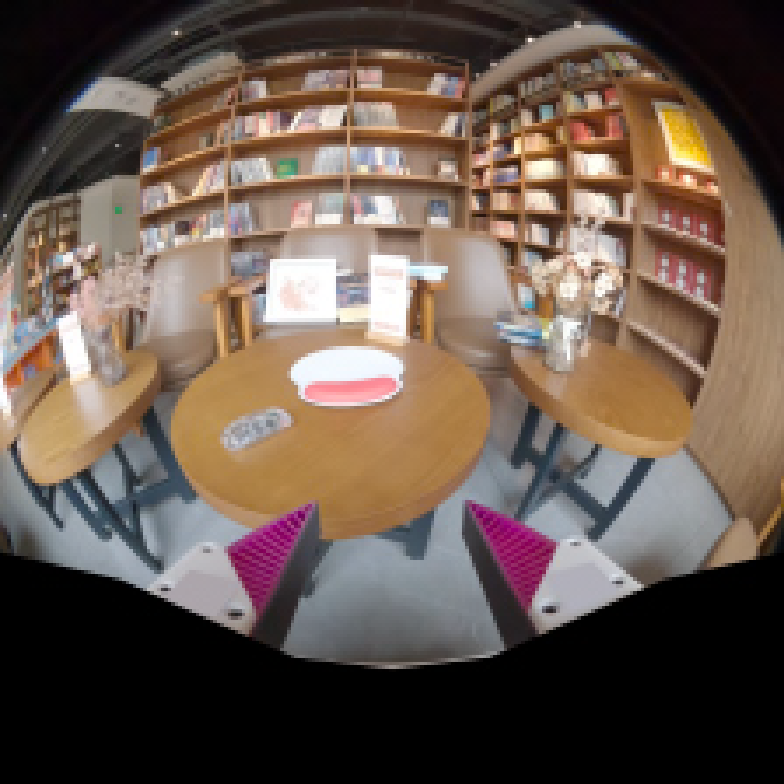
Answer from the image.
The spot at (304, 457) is 0.000 meters above the table.
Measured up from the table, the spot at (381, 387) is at 0.018 meters.
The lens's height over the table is 0.292 meters.
